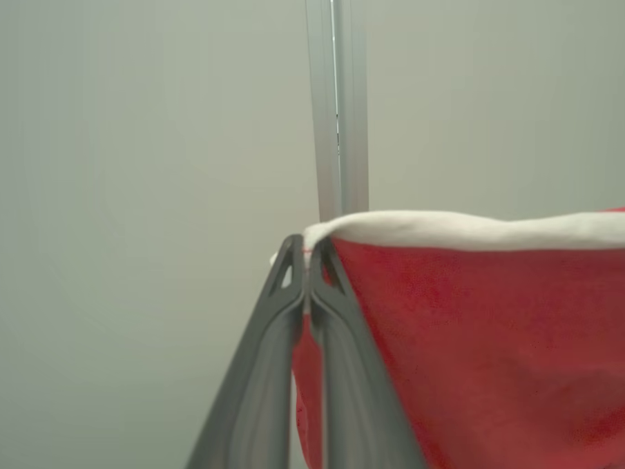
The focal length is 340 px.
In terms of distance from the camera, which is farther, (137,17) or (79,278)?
(79,278)

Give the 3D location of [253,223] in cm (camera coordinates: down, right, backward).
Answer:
(-1.5, -7.1, -41.6)

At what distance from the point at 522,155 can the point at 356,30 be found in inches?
11.91

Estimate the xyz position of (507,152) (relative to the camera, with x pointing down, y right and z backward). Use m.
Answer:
(-0.119, 0.282, -0.493)

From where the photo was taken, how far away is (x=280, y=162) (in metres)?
0.408

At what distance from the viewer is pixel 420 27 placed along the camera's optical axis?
0.424 m

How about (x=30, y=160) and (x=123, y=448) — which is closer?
(x=30, y=160)

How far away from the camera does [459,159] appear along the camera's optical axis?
0.477 m

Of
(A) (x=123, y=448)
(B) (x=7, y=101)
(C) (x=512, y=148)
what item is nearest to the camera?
(B) (x=7, y=101)

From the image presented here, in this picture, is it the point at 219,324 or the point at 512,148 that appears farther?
the point at 512,148

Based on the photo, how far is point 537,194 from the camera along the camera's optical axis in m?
0.520

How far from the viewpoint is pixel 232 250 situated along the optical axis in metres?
0.417

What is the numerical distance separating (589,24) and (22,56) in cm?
73.2

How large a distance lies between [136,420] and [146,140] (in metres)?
0.359

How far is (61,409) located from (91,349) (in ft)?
0.305

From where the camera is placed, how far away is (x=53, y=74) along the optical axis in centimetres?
32.7

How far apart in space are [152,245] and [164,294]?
2.48 inches

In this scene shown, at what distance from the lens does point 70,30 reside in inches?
12.63

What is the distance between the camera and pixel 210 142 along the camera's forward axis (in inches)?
15.09

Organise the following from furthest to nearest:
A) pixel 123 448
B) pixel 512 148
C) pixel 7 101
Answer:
1. pixel 512 148
2. pixel 123 448
3. pixel 7 101

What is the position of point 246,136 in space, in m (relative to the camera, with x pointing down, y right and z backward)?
(-0.116, -0.077, -0.392)

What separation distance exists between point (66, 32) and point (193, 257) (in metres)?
0.272

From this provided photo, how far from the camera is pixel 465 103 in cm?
46.1
